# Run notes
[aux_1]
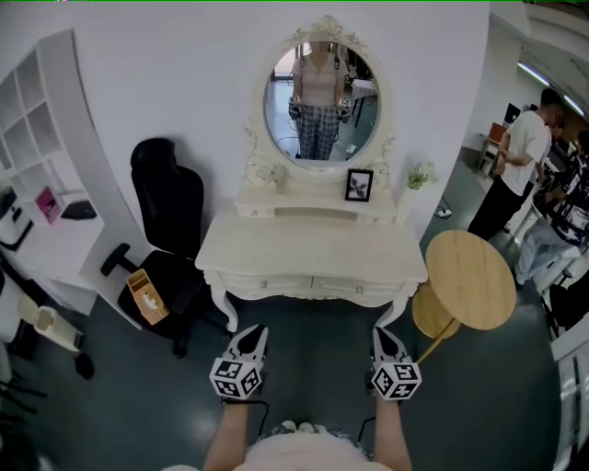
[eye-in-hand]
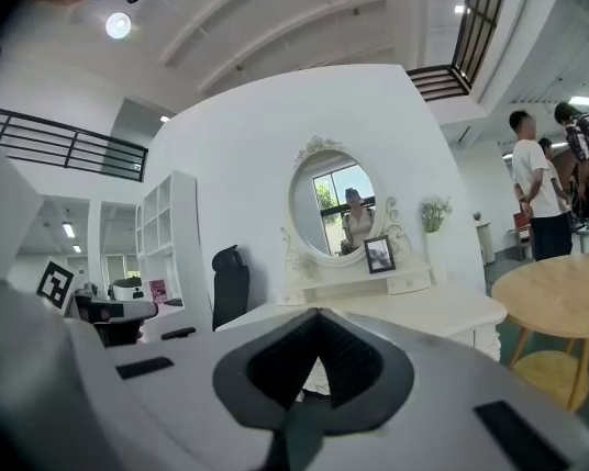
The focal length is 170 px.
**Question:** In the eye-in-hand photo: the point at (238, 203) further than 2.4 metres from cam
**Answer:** No

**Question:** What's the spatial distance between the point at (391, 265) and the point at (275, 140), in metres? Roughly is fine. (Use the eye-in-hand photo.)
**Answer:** Close to 1.05 metres.

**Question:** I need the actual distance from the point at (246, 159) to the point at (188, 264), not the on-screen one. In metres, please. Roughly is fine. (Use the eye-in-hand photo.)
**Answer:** My estimate is 0.99 metres.

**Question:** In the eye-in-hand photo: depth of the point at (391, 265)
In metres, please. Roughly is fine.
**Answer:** I'd say 0.63 metres.

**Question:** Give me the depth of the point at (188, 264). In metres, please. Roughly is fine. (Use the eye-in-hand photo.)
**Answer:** Its depth is about 1.32 metres.

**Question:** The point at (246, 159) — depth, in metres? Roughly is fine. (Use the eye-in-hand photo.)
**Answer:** 1.19 metres from the camera.

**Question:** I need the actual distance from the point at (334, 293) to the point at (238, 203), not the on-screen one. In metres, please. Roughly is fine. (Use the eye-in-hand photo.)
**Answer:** Straight line: 0.91 metres.

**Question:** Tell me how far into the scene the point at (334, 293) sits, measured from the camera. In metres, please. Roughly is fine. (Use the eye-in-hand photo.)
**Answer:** Roughly 0.77 metres.

